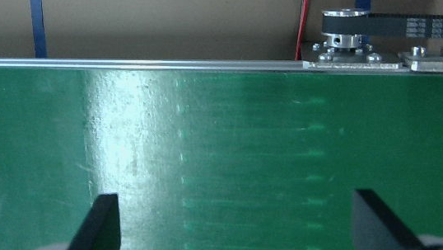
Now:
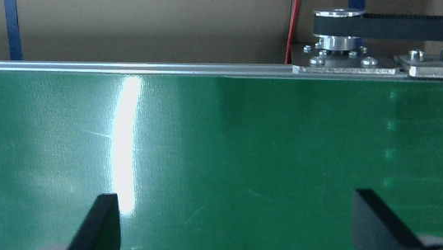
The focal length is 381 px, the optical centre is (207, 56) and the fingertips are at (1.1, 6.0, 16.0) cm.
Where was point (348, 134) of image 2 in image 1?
[354, 127]
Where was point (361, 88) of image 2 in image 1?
[366, 82]
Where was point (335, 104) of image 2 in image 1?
[342, 97]
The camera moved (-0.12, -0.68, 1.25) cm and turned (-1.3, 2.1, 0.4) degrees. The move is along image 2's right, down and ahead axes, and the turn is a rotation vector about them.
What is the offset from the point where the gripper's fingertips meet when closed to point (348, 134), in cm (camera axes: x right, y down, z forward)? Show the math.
In image 1: (354, 127)
Lens distortion: small
Corrected for the turn = (354, 127) rotated by (1.3, -2.1, -0.4) degrees = (338, 116)
Disparity in y = 116 - 134 = -18 px
Pixels from centre = 116 - 56 = 60 px
Depth = (focal length · move down - pixels from centre · move ahead) / disparity = (381 · (-0.68) - 60 · 1.25) / (-18) = (-259.08 - 75) / (-18) = -334.08 / (-18) = 18.6 cm
Right of the camera = (x - centre x) · depth / focal length = (348 - 207) · 18.6 / 381 = 6.9 cm
Down from the camera = (y - centre y) · depth / focal length = (134 - 56) · 18.6 / 381 = 3.8 cm
Offset = (right, down, depth) - fingertips = (6.9, 3.8, 18.6) - (1.1, 6.0, 16.0) = (5.8, -2.2, 2.6) cm
Between the fingers? no
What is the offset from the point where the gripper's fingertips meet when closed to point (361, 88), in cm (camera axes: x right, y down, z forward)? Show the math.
In image 1: (366, 82)
Lens distortion: small
Corrected for the turn = (366, 82) rotated by (1.3, -2.1, -0.4) degrees = (350, 72)
Disparity in y = 72 - 88 = -16 px
Pixels from centre = 72 - 56 = 16 px
Depth = (focal length · move down - pixels from centre · move ahead) / disparity = (381 · (-0.68) - 16 · 1.25) / (-16) = (-259.08 - 20) / (-16) = -279.08 / (-16) = 17.4 cm
Right of the camera = (x - centre x) · depth / focal length = (361 - 207) · 17.4 / 381 = 7.0 cm
Down from the camera = (y - centre y) · depth / focal length = (88 - 56) · 17.4 / 381 = 1.5 cm
Offset = (right, down, depth) - fingertips = (7.0, 1.5, 17.4) - (1.1, 6.0, 16.0) = (5.9, -4.5, 1.4) cm
Between the fingers? no
